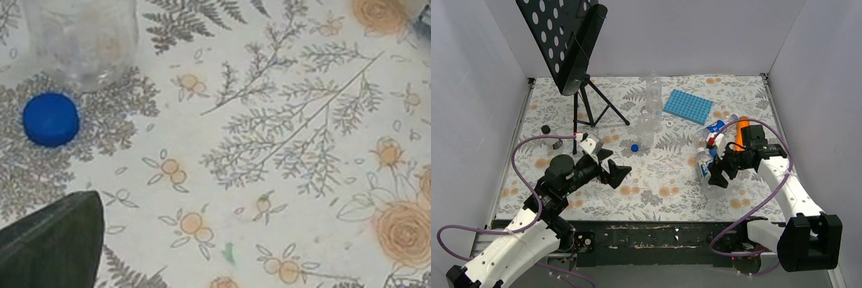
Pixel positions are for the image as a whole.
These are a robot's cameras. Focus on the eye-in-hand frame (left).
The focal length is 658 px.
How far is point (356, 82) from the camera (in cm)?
44.1
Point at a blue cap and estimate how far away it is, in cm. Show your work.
Pixel: (51, 117)
Endpoints: (22, 119), (80, 119)
Size in the image = 80 - 22 = 58 px
True size ~ 3.1 cm
Depth = focal length * true size / size in the image = 658 * 3.1 / 58 = 35.2 cm
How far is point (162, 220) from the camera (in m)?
0.365
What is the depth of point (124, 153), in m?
0.380
